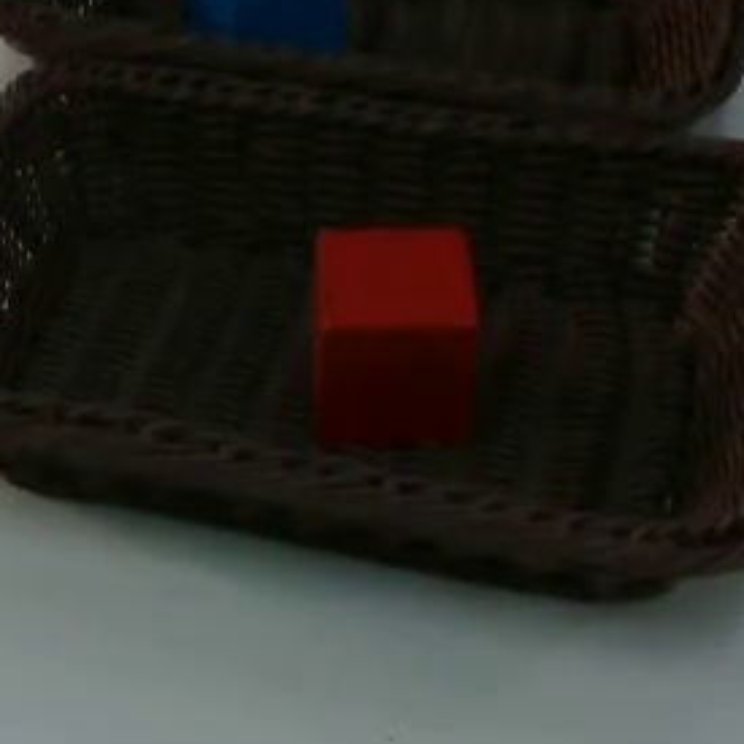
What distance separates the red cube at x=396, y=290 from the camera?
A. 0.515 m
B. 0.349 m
A
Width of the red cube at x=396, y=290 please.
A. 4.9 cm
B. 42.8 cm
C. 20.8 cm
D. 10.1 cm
A
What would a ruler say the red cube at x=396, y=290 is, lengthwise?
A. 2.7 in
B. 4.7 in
A
